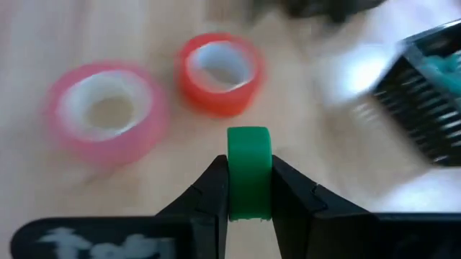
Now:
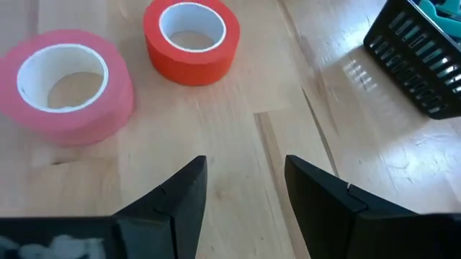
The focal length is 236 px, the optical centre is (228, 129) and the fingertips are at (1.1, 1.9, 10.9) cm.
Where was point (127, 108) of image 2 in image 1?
[156, 134]
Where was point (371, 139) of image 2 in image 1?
[379, 180]
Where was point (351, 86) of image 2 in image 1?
[360, 129]
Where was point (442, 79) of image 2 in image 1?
[444, 132]
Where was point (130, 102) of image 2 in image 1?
[160, 128]
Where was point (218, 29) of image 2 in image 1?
[245, 69]
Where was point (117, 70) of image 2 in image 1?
[151, 100]
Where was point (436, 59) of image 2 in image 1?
[439, 114]
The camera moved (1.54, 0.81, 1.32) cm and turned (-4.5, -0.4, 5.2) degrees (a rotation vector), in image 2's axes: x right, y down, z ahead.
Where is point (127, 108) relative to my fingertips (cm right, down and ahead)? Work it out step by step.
Match in image 1: (156, 134)
Lens distortion: small
Corrected for the turn = (156, 134) rotated by (4.5, 0.4, -5.2) degrees = (158, 122)
Parallax in x = 158 - 127 = 31 px
Pixels from centre = 158 - 228 = -70 px
Depth = (focal length × move right - pixels from centre × move ahead) / parallax = (236 × 1.54 - (-70) × 1.32) / 31 = (363.44 - (-92.4)) / 31 = 455.84 / 31 = 14.7 cm
Right of the camera = (x - centre x) × depth / focal length = (127 - 228) × 14.7 / 236 = -6.3 cm
Down from the camera = (y - centre y) × depth / focal length = (108 - 129) × 14.7 / 236 = -1.3 cm
Offset = (right, down, depth) - fingertips = (-6.3, -1.3, 14.7) - (1.1, 1.9, 10.9) = (-7.4, -3.2, 3.8) cm
Between the fingers? no
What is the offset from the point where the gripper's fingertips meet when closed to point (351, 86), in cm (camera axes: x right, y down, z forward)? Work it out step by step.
Match in image 1: (360, 129)
Lens distortion: small
Corrected for the turn = (360, 129) rotated by (4.5, 0.4, -5.2) degrees = (361, 98)
Parallax in y = 98 - 86 = 12 px
Pixels from centre = 98 - 129 = -31 px
Depth = (focal length × move down - pixels from centre × move ahead) / parallax = (236 × 0.81 - (-31) × 1.32) / 12 = (191.16 - (-40.92)) / 12 = 232.08 / 12 = 19.3 cm
Right of the camera = (x - centre x) × depth / focal length = (351 - 228) × 19.3 / 236 = 10.1 cm
Down from the camera = (y - centre y) × depth / focal length = (86 - 129) × 19.3 / 236 = -3.5 cm
Offset = (right, down, depth) - fingertips = (10.1, -3.5, 19.3) - (1.1, 1.9, 10.9) = (9.0, -5.4, 8.4) cm
Between the fingers? no
